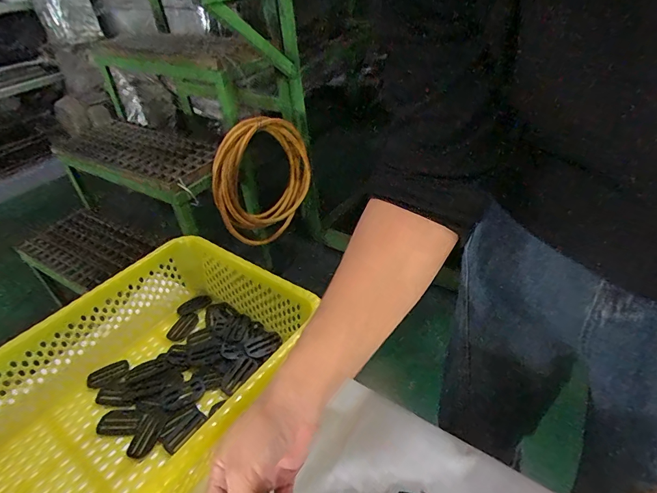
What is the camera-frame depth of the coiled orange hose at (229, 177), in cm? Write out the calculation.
Edges: (259, 116), (259, 245)
True span parallel to the image plane ≈ 41.0 cm
Span in pixels = 245 - 116 = 129 px
Focal length ≈ 400 px
Depth = focal length × true span / span in pixels = 400 × 41.0 / 129 = 127.1 cm
